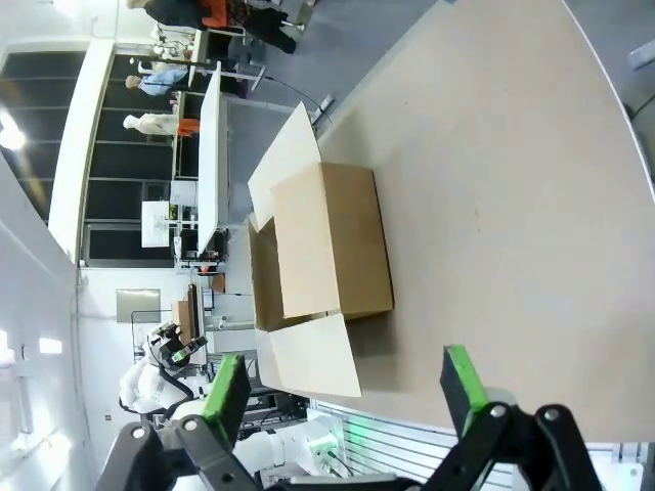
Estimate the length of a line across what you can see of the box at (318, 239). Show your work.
Physical size ≈ 46.4 cm
Edge pixels: (309, 122), (330, 392)
Size in the image = √((330 − 309)² + (392 − 122)²) = 271 px
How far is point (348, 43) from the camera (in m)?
2.312
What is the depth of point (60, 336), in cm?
368.8
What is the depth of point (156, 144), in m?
5.495
